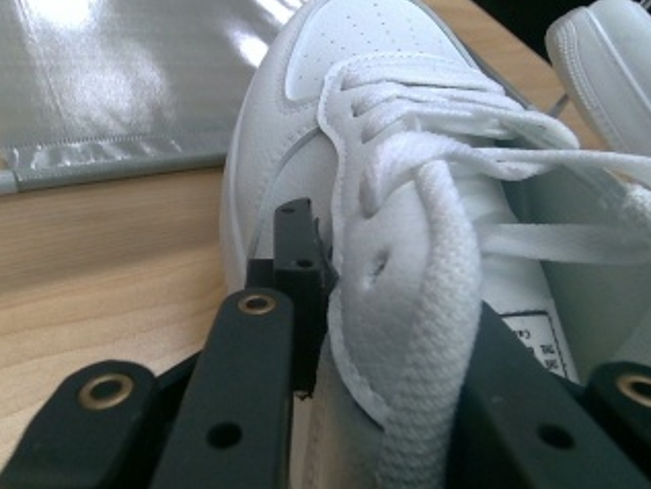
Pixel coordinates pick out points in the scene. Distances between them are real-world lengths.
Q: What's the straight distance from pixel (397, 227) over to pixel (89, 165)?
A: 198 mm
Q: Which is the more faraway one, pixel (545, 77) or pixel (397, 227)?
A: pixel (545, 77)
Q: Distance from camera to pixel (346, 183): does it exceed 40 mm? Yes or no?
A: yes
Q: depth of pixel (458, 325)
A: 66 mm
